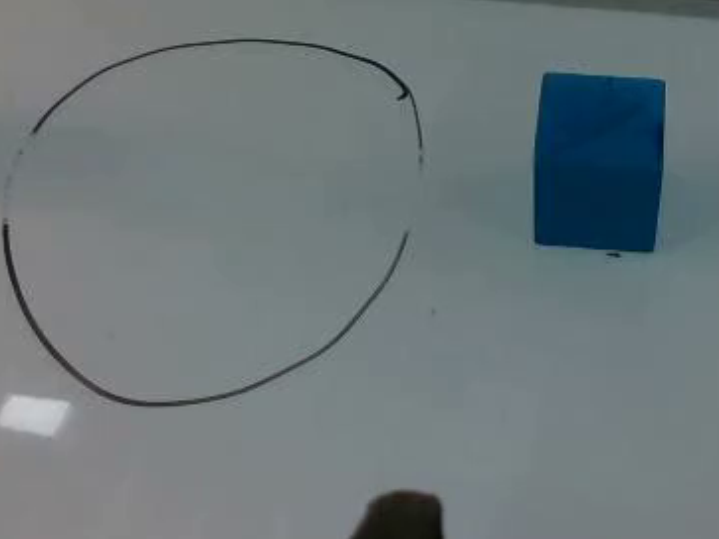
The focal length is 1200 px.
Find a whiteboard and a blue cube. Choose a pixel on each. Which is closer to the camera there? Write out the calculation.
Whiteboard: at (214, 203), depth ~ 50.9 cm
Blue cube: at (599, 137), depth ~ 45.1 cm
Comparison: 45.1 < 50.9
Closer: blue cube
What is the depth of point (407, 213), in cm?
50.0
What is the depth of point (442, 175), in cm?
51.3
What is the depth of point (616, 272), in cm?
47.4
